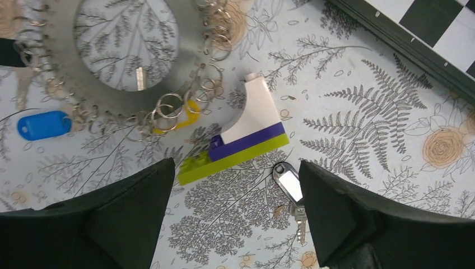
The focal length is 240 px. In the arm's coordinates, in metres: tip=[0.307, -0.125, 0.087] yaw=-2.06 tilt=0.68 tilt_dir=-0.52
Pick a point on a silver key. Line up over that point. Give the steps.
Silver key: pixel (297, 209)
Spot straight below the gripper: (234, 149)
Error right in the image ≈ 0.064 m
Error up in the image ≈ -0.071 m
Image right, in the arm's axes = (cos(yaw), sin(yaw)) = (cos(-2.06), sin(-2.06)) = (-0.470, -0.883)
Image up, in the arm's axes = (-sin(yaw), cos(yaw)) = (0.883, -0.470)
Move = error right × image right + error up × image up = 0.064 × (-0.470, -0.883) + (-0.071) × (0.883, -0.470) = (-0.093, -0.023) m
Goal = tip + move = (0.307, -0.125) + (-0.093, -0.023) = (0.214, -0.148) m
Length of the move = √((-0.093)² + (-0.023)²) = 0.096 m
Already lined up (within 0.02 m)? 0.096 ≥ 0.02, so no
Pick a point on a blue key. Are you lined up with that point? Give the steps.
Blue key: pixel (45, 125)
Spot straight below the gripper: (234, 149)
Error right in the image ≈ -0.168 m
Error up in the image ≈ 0.016 m
Image right, in the arm's axes = (cos(yaw), sin(yaw)) = (cos(-2.06), sin(-2.06)) = (-0.470, -0.883)
Image up, in the arm's axes = (-sin(yaw), cos(yaw)) = (0.883, -0.470)
Move = error right × image right + error up × image up = -0.168 × (-0.470, -0.883) + 0.016 × (0.883, -0.470) = (0.093, 0.141) m
Goal = tip + move = (0.307, -0.125) + (0.093, 0.141) = (0.400, 0.016) m
Length of the move = √(0.093² + 0.141²) = 0.169 m
Lined up (within 0.02 m)? 0.169 ≥ 0.02, so no
